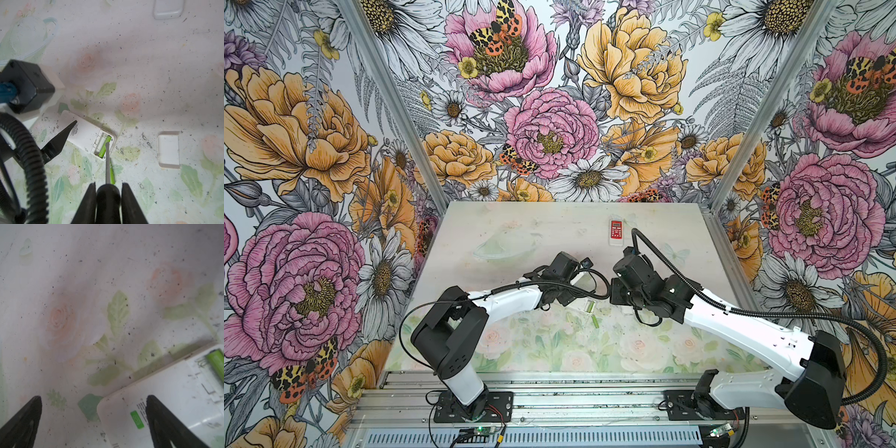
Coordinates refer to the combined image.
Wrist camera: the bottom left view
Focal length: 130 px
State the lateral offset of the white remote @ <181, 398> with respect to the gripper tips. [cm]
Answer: 8.0 centimeters to the right
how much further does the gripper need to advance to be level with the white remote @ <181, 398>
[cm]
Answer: about 1.4 centimeters
